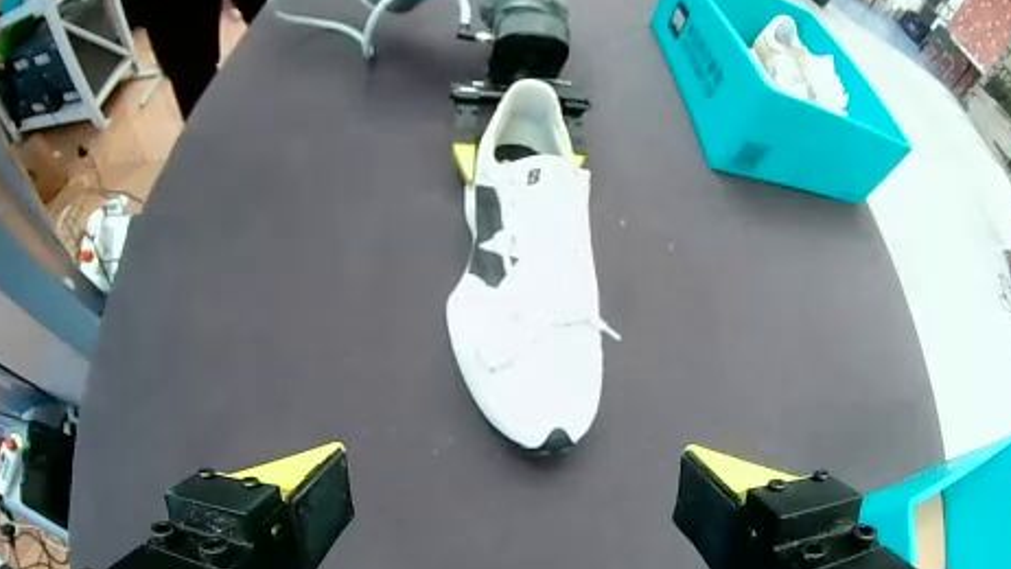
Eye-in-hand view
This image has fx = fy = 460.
* **width across the sneaker at pixel (524, 322):** 102 mm
